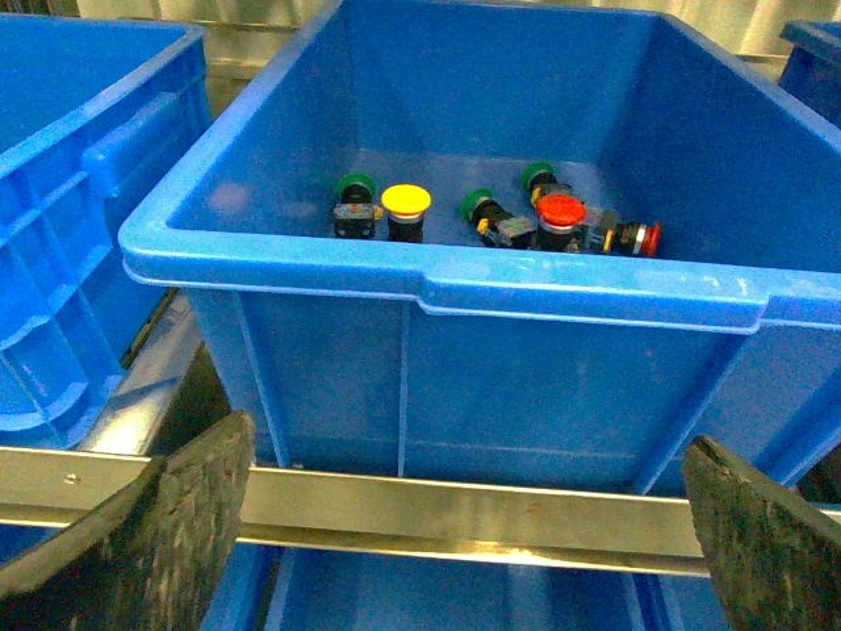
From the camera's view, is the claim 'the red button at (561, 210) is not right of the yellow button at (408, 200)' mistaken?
Yes.
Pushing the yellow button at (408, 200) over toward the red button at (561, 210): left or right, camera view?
Right.
